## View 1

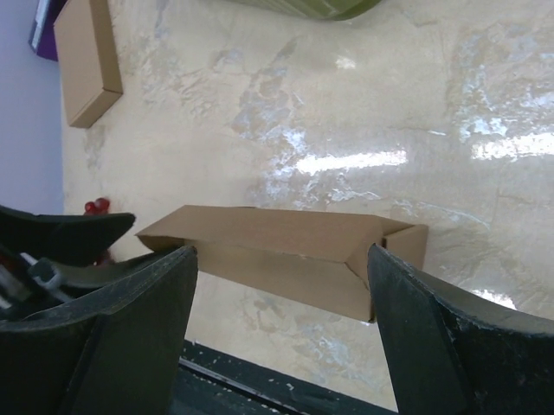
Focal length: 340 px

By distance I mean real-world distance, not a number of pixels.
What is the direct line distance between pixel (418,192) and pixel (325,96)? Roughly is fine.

5 inches

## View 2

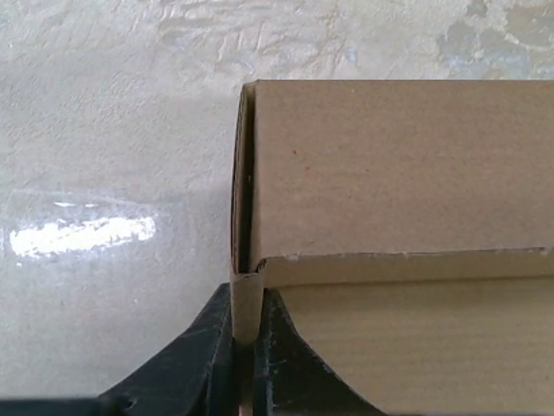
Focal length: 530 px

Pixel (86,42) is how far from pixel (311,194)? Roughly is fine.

5 inches

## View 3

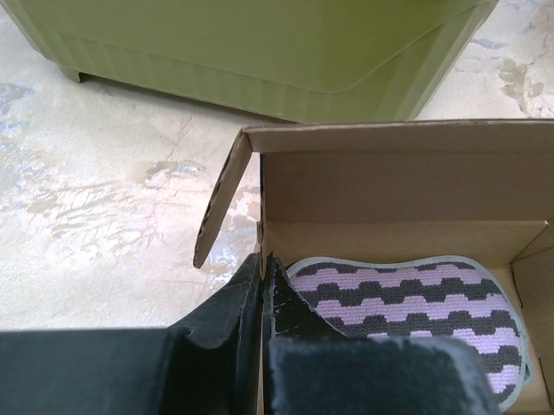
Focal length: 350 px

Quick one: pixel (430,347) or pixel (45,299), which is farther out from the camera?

Pixel (45,299)

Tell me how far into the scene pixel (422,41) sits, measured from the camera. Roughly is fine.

7 inches

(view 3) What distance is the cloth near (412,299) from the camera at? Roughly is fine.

8 inches

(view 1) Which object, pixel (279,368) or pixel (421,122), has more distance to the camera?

Pixel (279,368)

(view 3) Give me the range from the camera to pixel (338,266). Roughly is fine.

8 inches

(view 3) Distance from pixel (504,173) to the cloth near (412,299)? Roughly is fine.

3 inches

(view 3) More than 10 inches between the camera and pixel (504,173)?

No

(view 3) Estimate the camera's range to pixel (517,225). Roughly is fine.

8 inches

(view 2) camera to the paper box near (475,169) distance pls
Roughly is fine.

4 inches

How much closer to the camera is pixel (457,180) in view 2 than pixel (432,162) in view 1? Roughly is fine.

6 inches

